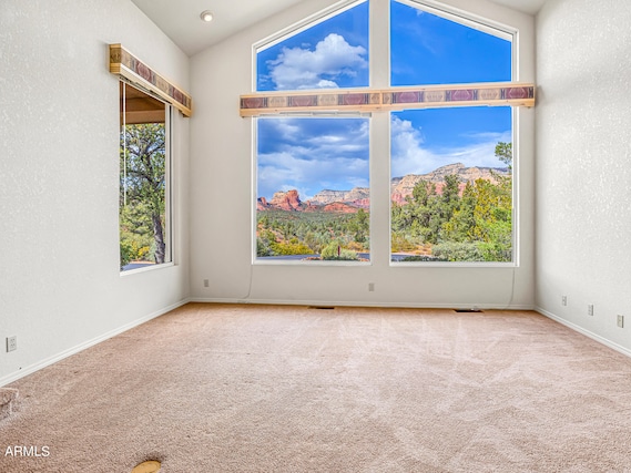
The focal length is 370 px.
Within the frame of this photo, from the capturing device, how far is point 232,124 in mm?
5165

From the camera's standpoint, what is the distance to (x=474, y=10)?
4813 mm

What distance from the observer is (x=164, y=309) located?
462 cm

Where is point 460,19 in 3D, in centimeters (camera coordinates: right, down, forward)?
(197, -294, 493)

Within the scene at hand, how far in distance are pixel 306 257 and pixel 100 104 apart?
2970 millimetres

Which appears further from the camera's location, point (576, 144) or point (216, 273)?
point (216, 273)

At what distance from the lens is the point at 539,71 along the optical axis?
15.0ft

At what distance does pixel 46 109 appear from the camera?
2884mm

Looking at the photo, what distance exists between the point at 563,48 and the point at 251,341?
4552mm

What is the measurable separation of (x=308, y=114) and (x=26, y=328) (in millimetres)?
3905

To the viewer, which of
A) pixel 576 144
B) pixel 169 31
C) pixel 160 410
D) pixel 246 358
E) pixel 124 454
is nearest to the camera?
pixel 124 454

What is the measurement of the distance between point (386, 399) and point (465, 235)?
3239 mm

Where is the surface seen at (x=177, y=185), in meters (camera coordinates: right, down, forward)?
(-1.83, -0.68, 4.97)

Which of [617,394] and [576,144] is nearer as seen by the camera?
[617,394]

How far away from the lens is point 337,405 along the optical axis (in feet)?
7.17

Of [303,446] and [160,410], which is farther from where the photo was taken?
[160,410]

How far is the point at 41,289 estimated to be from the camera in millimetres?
2849

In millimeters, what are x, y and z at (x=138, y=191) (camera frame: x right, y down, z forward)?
(-2008, -516, 4238)

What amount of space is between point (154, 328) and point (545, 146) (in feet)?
16.2

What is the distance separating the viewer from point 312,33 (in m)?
5.19

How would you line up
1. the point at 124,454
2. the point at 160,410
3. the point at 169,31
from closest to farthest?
the point at 124,454 < the point at 160,410 < the point at 169,31

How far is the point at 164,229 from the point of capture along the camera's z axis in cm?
483

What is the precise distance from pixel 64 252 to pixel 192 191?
2.32 metres
